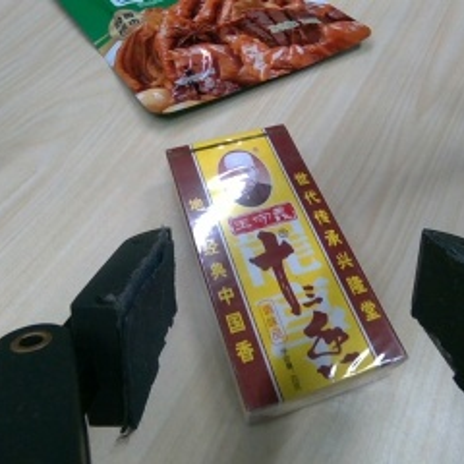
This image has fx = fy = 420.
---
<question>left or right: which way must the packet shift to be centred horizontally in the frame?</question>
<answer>left</answer>
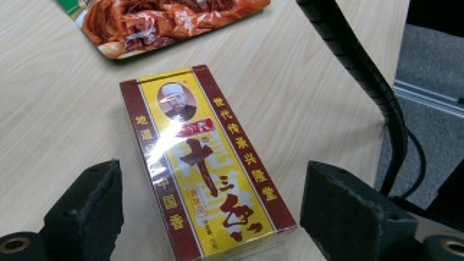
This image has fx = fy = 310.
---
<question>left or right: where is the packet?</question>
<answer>left</answer>
